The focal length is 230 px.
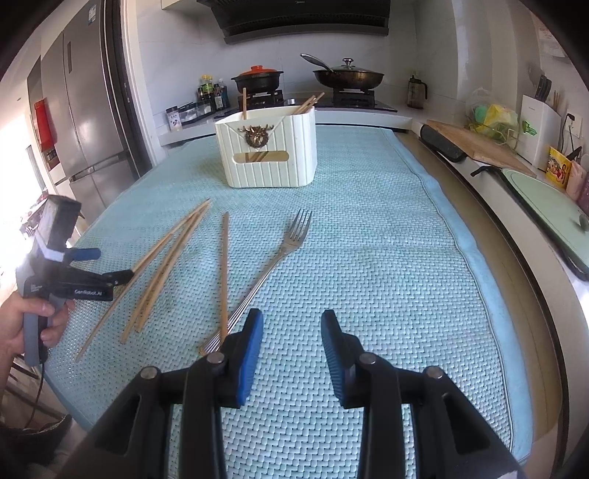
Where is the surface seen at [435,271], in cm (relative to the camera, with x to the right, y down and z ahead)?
(16.2, 1.8, 21.7)

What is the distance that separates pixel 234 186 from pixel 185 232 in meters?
0.136

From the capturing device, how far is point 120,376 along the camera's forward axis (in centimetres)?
15.2

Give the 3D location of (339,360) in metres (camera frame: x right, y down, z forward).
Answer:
(0.018, 0.039, 0.076)

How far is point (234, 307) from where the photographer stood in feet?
0.697

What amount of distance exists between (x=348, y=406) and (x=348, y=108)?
895 millimetres

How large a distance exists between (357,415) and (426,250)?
0.204m

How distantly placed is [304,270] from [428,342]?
144mm

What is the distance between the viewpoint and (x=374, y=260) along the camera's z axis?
237 mm

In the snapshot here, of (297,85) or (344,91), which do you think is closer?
(344,91)

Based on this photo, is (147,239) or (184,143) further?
(184,143)

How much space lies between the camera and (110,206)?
0.450m

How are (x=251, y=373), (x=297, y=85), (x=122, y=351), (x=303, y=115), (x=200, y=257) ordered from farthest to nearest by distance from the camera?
(x=297, y=85)
(x=303, y=115)
(x=200, y=257)
(x=122, y=351)
(x=251, y=373)

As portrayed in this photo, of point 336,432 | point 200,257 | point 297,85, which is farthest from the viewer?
point 297,85

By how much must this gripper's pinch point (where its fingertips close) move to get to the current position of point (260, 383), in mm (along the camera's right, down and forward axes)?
(-25, 65, 27)

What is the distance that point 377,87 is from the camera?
961mm

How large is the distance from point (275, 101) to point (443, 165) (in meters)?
0.789

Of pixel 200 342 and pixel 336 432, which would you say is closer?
pixel 336 432

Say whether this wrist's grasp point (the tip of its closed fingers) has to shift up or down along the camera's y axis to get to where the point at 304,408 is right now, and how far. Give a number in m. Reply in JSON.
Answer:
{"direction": "down", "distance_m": 0.077}

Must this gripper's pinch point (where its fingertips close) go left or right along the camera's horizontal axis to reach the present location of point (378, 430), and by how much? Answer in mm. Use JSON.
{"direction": "right", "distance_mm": 22}

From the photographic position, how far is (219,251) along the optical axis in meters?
0.274

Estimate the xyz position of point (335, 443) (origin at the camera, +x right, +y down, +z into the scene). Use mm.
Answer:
(31, 132, 116)

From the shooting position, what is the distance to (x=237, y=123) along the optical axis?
0.306m

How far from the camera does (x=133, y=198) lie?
17.81 inches

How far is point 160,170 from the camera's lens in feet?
1.878

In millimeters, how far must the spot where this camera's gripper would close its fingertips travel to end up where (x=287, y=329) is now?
68

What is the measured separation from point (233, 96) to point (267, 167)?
115.9cm
